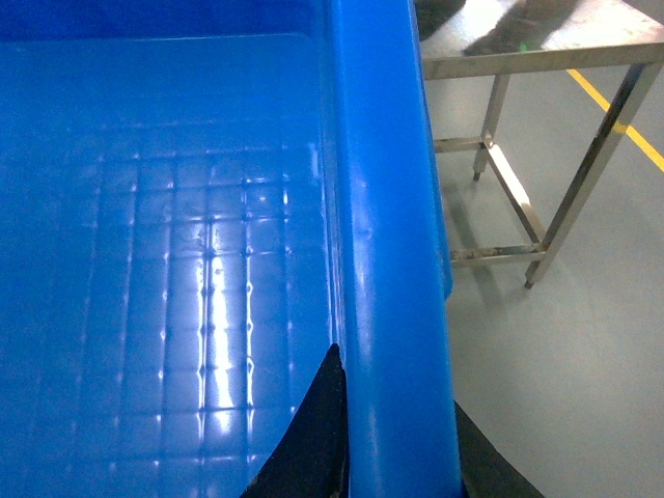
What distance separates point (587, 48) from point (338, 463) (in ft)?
3.131

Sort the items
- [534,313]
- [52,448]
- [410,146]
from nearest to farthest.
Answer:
[410,146] → [52,448] → [534,313]

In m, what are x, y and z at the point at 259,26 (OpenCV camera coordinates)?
(-0.051, -0.147, 0.264)

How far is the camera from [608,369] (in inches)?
44.95

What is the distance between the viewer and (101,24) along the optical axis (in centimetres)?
25.8

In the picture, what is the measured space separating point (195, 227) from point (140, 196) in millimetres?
38

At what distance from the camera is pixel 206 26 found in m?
0.263

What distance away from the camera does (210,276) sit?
0.758 ft

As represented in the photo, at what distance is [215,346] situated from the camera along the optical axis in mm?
220

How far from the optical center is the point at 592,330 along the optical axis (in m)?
1.220

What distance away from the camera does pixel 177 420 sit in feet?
0.687

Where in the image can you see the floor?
(560, 354)

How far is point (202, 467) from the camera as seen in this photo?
0.202 m

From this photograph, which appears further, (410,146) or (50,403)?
(50,403)

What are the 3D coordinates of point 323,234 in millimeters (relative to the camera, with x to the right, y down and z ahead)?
(-9, -13, 237)

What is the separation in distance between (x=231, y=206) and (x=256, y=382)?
100 mm

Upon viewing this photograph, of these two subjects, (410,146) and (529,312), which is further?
(529,312)

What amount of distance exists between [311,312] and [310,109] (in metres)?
0.125
